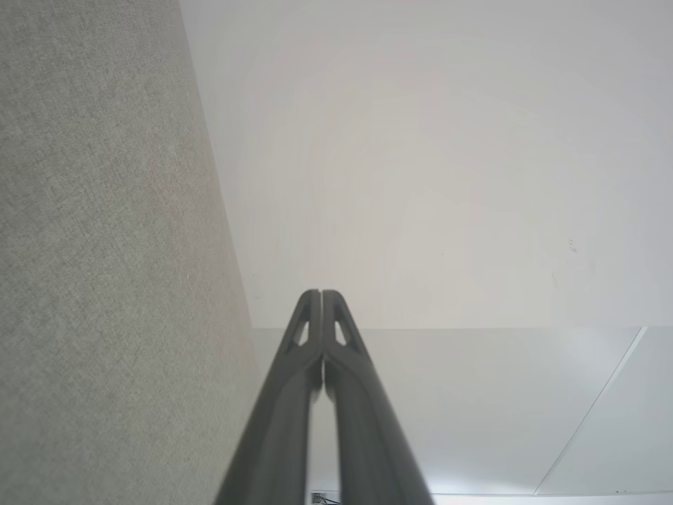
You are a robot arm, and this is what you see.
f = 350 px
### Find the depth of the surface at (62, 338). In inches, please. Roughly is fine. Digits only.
6

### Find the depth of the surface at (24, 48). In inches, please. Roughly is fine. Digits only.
5

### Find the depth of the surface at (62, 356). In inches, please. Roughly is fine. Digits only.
6

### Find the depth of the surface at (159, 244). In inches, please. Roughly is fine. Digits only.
9

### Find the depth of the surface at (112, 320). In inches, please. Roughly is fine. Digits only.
7

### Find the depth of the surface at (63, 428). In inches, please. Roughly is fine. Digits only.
6

